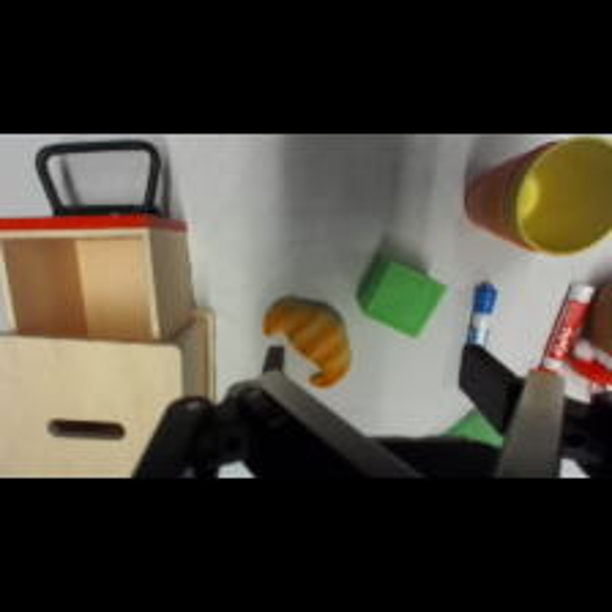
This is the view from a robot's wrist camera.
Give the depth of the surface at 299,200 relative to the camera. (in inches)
12.8 in
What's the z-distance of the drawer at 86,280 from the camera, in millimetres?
338 mm
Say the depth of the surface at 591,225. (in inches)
10.1 in
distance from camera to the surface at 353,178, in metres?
0.320 m
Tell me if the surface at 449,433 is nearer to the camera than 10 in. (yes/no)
no
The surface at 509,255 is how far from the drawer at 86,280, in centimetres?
43.8 cm
